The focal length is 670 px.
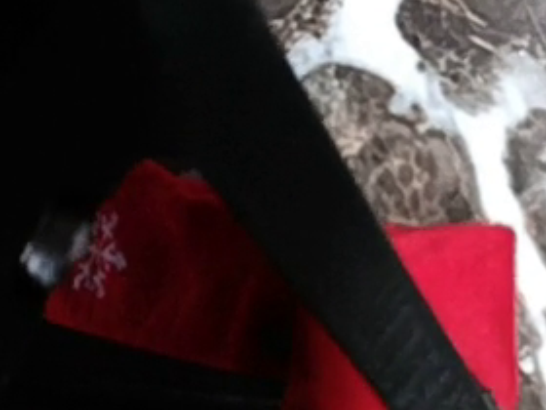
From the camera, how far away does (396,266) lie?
0.061 metres

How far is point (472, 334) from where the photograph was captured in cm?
8.0

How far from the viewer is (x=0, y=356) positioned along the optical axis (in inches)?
1.77

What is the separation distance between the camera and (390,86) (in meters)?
0.103

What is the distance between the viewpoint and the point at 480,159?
97 millimetres

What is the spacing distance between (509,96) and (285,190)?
5.9 centimetres

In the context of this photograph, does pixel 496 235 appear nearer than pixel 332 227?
No

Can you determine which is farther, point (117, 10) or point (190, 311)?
point (190, 311)

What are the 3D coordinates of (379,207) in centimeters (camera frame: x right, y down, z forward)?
(1.6, 0.0, 10.2)

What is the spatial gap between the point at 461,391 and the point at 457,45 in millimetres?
55

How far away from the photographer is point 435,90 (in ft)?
0.329

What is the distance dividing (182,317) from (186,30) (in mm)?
72

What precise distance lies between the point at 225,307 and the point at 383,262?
4.9 centimetres

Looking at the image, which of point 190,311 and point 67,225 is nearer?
point 67,225

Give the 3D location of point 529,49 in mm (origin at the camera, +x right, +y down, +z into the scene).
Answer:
(39, -24, 96)

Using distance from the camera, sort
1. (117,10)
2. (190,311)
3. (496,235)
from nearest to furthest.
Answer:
(117,10) → (496,235) → (190,311)

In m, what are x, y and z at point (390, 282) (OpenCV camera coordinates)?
(0.011, 0.007, 0.061)

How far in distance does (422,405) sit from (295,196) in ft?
0.106

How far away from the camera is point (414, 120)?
0.101 meters

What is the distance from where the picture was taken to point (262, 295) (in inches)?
3.98

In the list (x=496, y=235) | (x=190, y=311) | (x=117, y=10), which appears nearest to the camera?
(x=117, y=10)

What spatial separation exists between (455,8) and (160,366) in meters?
0.069

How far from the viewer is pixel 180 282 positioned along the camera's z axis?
10.7 cm
